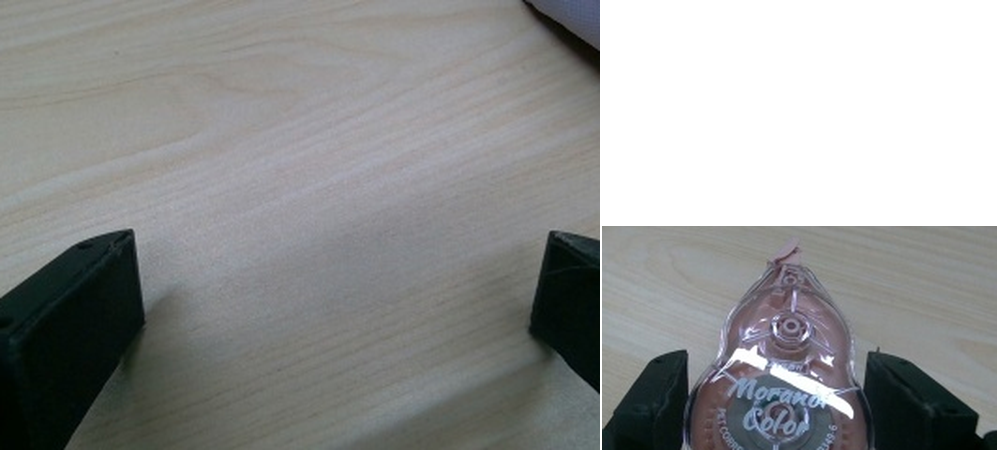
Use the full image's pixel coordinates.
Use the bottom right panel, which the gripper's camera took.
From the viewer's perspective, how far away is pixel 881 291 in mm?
199

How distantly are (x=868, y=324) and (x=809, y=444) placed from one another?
0.117 meters

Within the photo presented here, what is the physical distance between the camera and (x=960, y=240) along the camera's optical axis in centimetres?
22.8

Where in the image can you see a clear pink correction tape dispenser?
(778, 421)

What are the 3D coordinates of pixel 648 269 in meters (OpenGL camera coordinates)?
(-0.084, 0.038, -0.188)

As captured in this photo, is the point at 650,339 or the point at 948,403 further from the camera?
the point at 650,339

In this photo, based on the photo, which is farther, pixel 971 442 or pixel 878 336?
pixel 878 336

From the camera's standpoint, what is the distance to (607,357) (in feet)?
0.512

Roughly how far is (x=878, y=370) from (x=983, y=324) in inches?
4.92

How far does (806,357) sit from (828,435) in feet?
0.064

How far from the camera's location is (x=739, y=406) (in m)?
0.080

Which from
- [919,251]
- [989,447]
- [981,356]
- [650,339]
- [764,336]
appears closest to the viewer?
[989,447]

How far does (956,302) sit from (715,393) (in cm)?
16.0

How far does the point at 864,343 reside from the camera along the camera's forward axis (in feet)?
0.590

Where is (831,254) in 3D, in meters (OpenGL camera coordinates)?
(0.017, 0.047, -0.210)

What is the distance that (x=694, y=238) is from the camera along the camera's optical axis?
20.5 cm

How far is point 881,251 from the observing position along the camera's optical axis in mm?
216

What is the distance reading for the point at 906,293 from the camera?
0.658ft
